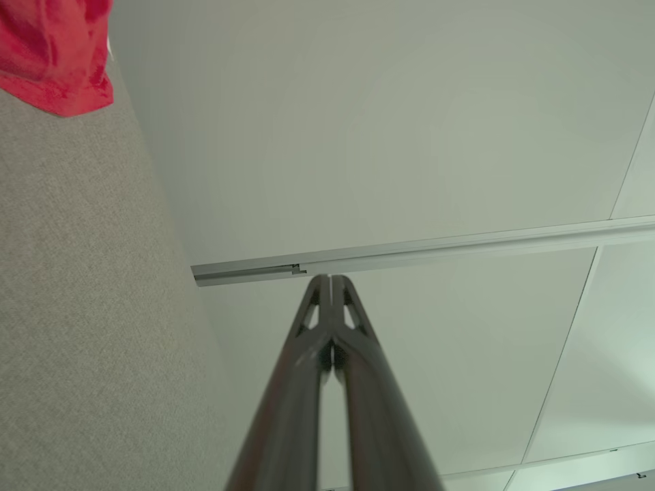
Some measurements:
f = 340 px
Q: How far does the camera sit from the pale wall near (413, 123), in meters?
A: 0.532 meters
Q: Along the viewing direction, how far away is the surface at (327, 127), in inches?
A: 21.0 inches
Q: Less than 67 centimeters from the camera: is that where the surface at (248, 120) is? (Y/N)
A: Y
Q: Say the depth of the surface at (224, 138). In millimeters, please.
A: 547 millimeters
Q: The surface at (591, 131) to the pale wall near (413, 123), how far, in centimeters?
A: 31.2 centimeters
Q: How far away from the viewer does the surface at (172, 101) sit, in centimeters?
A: 51.8 centimeters
